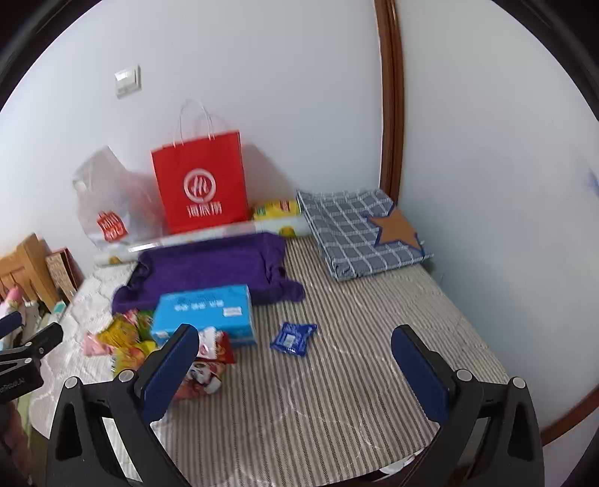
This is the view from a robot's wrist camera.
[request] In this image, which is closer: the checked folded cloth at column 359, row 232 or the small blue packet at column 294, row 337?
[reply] The small blue packet, by the look of it.
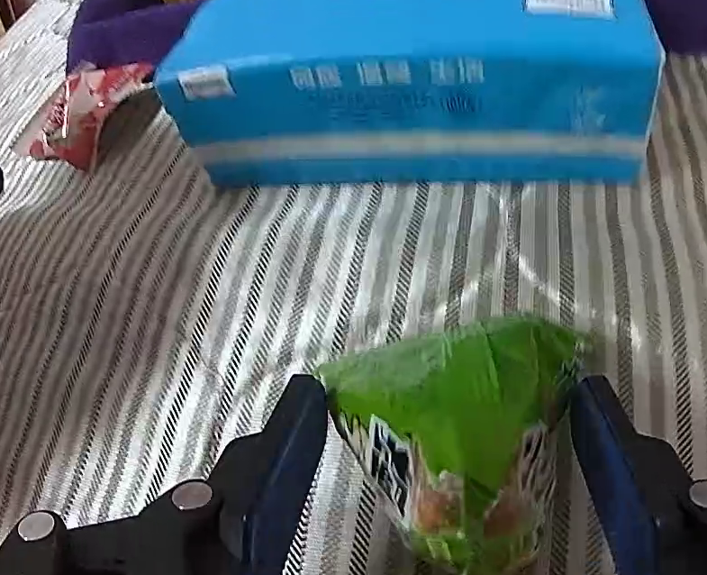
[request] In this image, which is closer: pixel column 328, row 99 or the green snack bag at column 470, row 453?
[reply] The green snack bag at column 470, row 453, by the look of it.
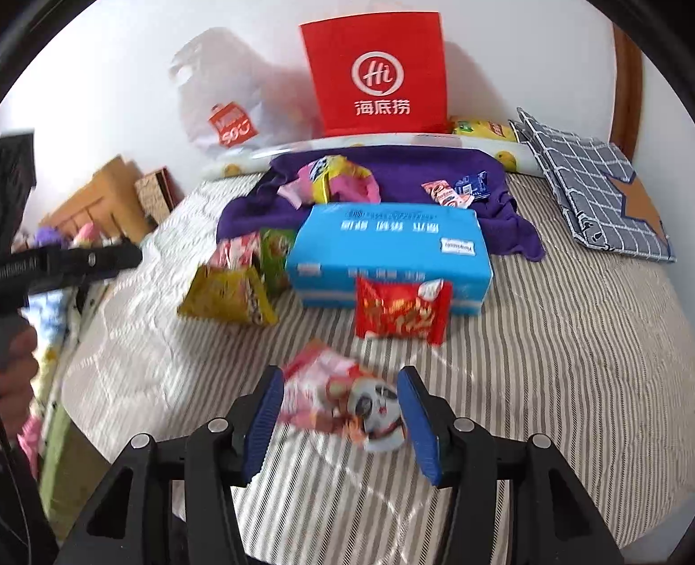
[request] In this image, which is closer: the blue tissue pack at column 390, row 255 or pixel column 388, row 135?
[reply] The blue tissue pack at column 390, row 255, by the look of it.
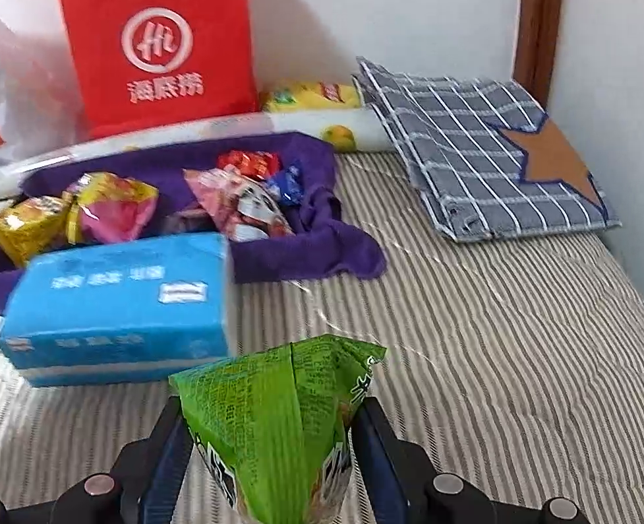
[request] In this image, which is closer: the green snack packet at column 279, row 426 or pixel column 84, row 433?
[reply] The green snack packet at column 279, row 426, by the look of it.
